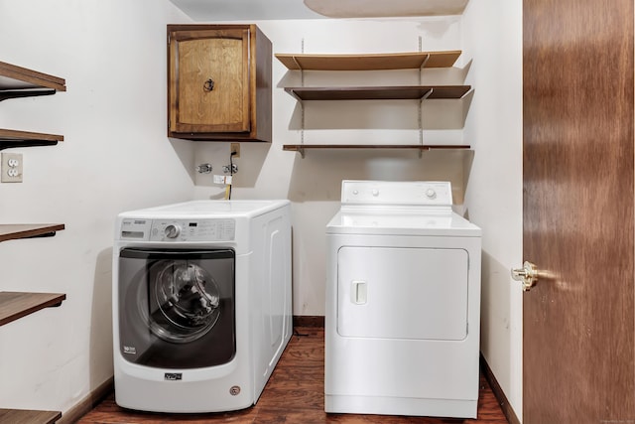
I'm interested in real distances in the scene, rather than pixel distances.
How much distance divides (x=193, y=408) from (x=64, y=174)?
3.76ft

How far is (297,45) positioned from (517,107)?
1.69 m

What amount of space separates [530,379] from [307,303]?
222cm

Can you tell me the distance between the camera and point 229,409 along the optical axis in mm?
2018

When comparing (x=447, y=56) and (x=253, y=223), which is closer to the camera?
(x=253, y=223)

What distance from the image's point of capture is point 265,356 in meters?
2.28

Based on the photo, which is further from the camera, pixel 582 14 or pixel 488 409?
pixel 488 409

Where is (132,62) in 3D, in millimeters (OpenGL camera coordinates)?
(-972, 787, -2379)

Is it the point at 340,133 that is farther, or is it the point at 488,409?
the point at 340,133

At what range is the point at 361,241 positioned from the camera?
194 centimetres

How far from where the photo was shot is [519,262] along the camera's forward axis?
1.80 m

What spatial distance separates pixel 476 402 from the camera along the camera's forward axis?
1954 mm

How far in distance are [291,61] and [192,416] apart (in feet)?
6.71

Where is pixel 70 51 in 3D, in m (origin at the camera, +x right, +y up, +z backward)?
(-1.03, 0.67, -1.90)

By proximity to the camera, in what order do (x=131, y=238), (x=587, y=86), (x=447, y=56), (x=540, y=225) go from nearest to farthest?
(x=587, y=86) < (x=540, y=225) < (x=131, y=238) < (x=447, y=56)

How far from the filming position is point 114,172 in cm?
222

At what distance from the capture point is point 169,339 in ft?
6.59

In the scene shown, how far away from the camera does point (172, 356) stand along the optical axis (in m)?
1.99

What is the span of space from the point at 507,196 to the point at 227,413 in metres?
1.57

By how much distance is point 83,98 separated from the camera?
1983mm

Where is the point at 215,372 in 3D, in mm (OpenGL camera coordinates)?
(-447, -707, -1992)

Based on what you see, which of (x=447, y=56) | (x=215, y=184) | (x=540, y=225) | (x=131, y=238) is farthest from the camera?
(x=215, y=184)

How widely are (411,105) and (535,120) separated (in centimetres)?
212
